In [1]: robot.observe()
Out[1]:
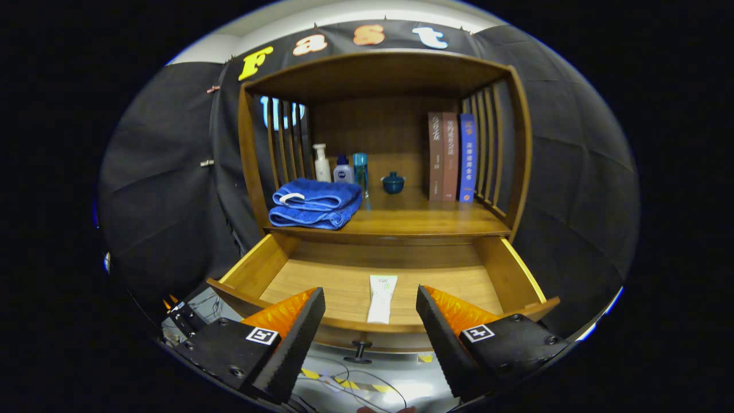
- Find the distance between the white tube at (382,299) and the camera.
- The distance between the lens and the white tube at (382,299) is 30.8 cm.
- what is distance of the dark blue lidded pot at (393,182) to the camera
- The dark blue lidded pot at (393,182) has a depth from the camera of 56.0 cm.
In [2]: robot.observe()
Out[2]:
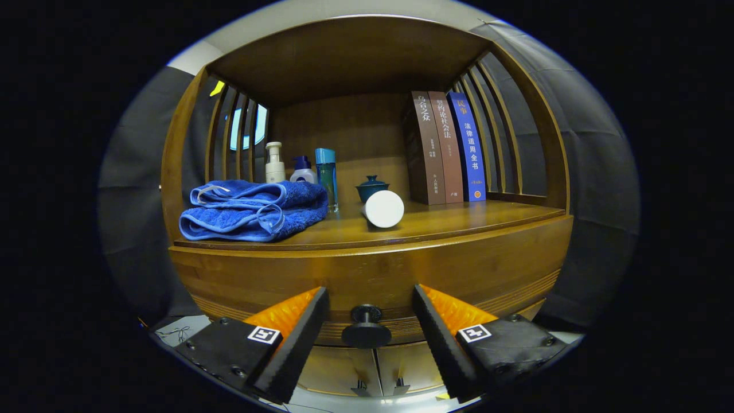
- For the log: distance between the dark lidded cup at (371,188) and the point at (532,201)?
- The real-world distance between the dark lidded cup at (371,188) and the point at (532,201) is approximately 29.2 cm.
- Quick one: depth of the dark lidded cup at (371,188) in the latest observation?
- From where the picture was taken, the dark lidded cup at (371,188) in the latest observation is about 36.3 cm away.
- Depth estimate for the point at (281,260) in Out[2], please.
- The camera is separated from the point at (281,260) in Out[2] by 12.9 cm.
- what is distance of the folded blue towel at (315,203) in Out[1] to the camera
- The z-distance from the camera to the folded blue towel at (315,203) in Out[1] is 39.8 cm.
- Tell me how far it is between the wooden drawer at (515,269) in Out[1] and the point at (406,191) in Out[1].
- distance from the wooden drawer at (515,269) in Out[1] to the point at (406,191) in Out[1] is roughly 44.9 cm
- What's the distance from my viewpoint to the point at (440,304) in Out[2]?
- Judging by eye, the point at (440,304) in Out[2] is 10.4 cm from the camera.
